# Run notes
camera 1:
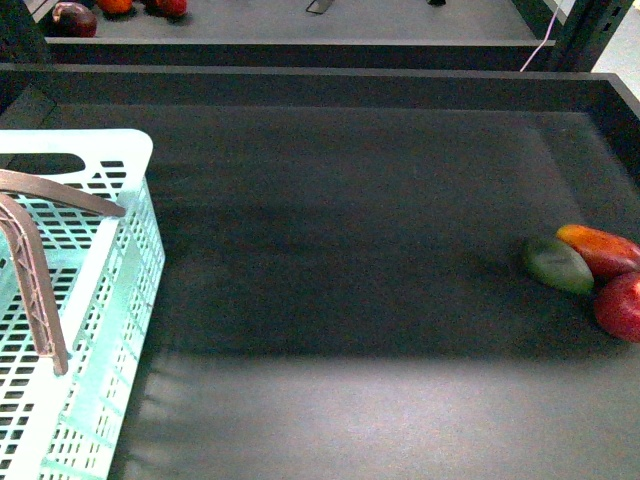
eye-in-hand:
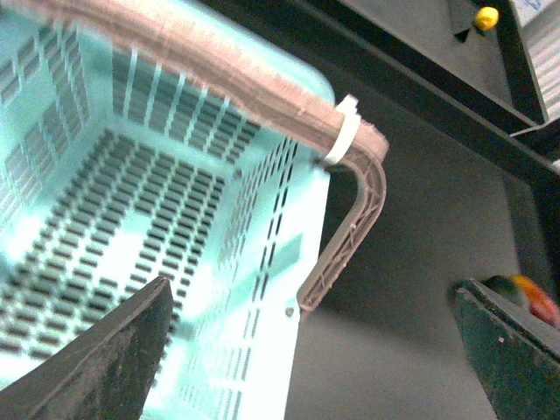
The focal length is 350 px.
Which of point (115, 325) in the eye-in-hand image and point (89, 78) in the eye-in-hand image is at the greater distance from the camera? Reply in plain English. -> Point (89, 78) in the eye-in-hand image lies farther out.
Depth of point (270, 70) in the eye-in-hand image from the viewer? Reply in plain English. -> That's 6.9 inches.
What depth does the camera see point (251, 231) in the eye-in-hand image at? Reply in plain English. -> I'd estimate 15.0 inches.
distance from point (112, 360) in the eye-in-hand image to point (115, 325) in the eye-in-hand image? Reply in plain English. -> Around 0.3 inches.
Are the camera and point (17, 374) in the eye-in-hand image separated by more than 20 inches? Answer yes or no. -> No.
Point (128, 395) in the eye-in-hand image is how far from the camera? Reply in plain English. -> It's 3.1 inches away.
